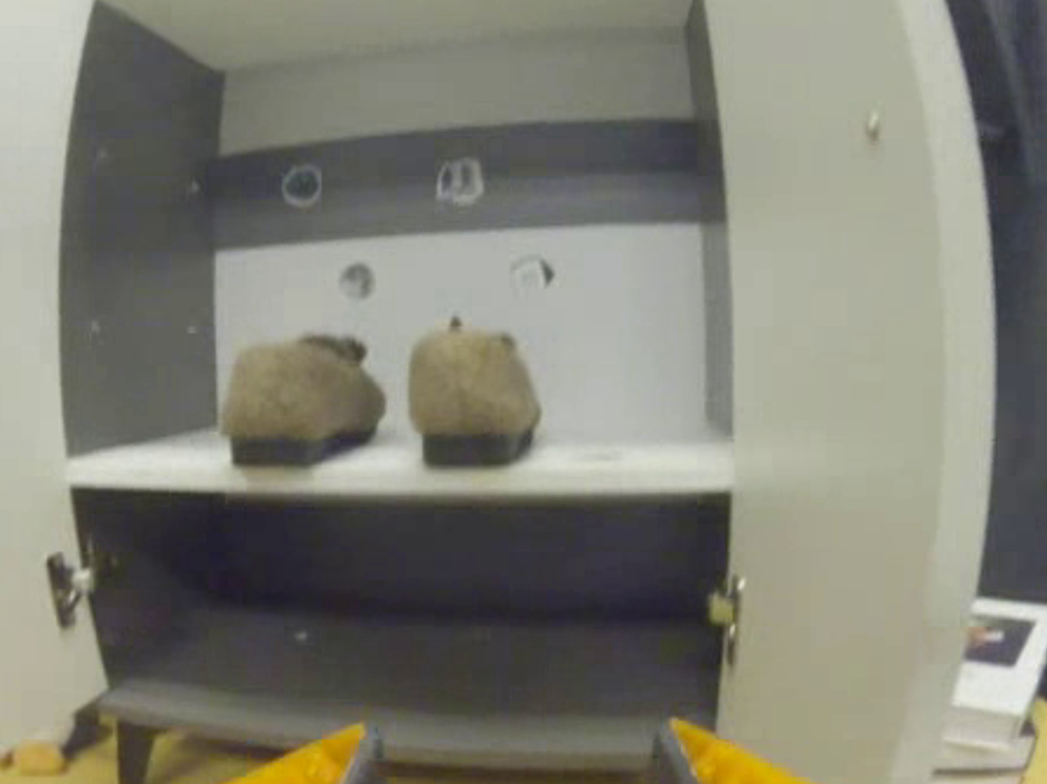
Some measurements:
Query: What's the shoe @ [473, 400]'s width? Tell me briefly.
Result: From the image, the width of the shoe @ [473, 400] is estimated at 7.0 centimetres.
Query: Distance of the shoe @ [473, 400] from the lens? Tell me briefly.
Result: The camera is separated from the shoe @ [473, 400] by 40.5 centimetres.
